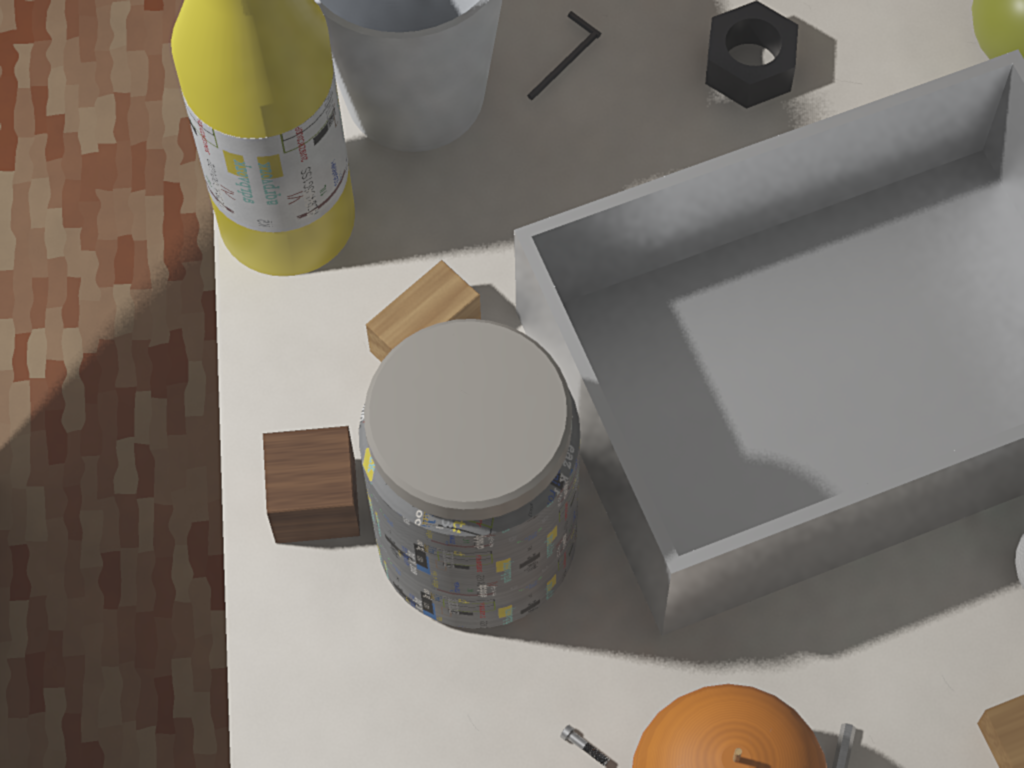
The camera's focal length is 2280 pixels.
the jar at (472,472)-pixel (947,238) closer to camera ... the jar at (472,472)
dist the bolt at (583,745) to the cube at (311,484) ... 0.148 m
measured depth of the cube at (311,484) ... 0.905 m
3D distance between pixel (608,269) and the hex key at (570,57) ... 0.118 m
the jar at (472,472) → pixel (469,391) length ... 0.031 m
